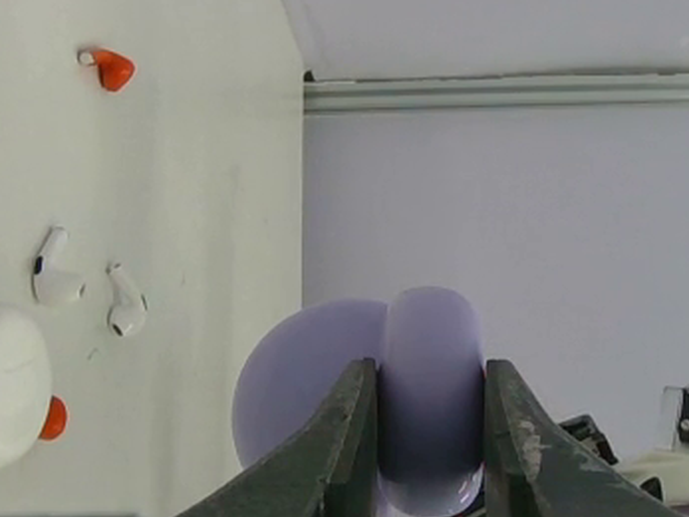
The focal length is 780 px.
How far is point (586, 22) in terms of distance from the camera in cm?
82.1

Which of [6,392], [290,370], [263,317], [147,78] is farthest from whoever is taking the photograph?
[263,317]

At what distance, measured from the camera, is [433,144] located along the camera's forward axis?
0.942 m

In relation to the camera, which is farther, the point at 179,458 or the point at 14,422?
the point at 179,458

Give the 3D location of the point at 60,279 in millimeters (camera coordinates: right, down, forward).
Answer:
(-101, 8, 291)

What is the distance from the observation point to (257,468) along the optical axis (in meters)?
0.095

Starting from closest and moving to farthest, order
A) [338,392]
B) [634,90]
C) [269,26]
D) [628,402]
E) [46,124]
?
[338,392] → [46,124] → [269,26] → [628,402] → [634,90]

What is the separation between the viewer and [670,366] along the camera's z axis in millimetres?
850

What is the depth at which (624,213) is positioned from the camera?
89.6cm

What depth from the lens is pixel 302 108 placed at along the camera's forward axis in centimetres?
95.7

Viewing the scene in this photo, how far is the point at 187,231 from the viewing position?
18.44 inches

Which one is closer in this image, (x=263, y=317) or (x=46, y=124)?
(x=46, y=124)

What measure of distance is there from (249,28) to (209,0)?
11.4cm

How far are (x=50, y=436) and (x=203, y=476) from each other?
21.4 cm

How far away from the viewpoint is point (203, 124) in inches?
20.06

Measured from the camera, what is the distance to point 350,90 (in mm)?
954

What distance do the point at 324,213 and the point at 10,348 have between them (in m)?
0.709

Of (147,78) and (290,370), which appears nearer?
(290,370)

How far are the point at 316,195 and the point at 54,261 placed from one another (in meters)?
0.656

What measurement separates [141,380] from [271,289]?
0.311 meters

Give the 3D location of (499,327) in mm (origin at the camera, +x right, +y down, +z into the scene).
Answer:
(180, 79, 883)

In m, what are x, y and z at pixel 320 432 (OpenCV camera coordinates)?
(-0.003, 0.023, 0.105)
